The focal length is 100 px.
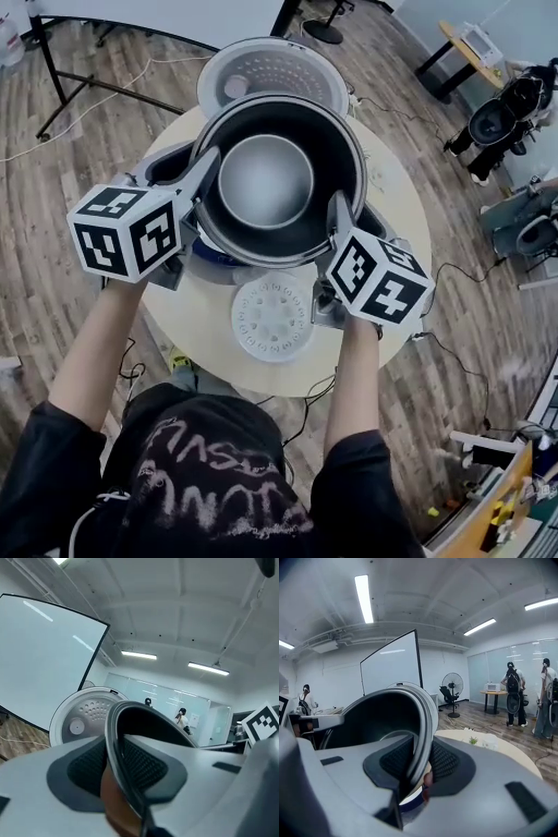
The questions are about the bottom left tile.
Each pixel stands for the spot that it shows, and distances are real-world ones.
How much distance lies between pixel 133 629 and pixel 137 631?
0.180 metres

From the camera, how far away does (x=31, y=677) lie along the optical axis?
41.1 centimetres

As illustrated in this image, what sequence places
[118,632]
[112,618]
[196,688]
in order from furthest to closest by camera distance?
[196,688], [118,632], [112,618]

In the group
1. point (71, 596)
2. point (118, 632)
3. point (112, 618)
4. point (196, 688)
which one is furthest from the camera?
point (196, 688)

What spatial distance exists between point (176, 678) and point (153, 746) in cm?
428.9

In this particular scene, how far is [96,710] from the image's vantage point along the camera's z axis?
26.9 centimetres

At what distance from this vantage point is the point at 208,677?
3.828 meters

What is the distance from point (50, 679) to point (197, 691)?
4.309m

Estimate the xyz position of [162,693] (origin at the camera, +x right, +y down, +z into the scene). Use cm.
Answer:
(86.2, -14.9, 401.8)

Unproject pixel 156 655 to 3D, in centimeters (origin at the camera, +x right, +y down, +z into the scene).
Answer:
(54.5, -122.3, 297.4)

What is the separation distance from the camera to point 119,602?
2.085 meters

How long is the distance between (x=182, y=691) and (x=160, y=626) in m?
2.396

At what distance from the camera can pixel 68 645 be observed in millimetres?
505

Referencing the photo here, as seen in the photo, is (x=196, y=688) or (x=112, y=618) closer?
(x=112, y=618)

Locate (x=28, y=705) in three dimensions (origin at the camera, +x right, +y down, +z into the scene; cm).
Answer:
(-68.5, 7.4, 41.8)

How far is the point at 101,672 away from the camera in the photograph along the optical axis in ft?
13.846

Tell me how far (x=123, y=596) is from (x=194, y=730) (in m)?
4.667

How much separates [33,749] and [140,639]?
162.73 inches

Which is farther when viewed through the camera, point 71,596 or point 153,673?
point 153,673

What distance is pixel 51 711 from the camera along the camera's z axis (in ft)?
1.636

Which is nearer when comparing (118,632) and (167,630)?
(167,630)

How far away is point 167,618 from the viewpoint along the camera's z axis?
2.455m

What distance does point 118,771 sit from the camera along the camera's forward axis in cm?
8.4
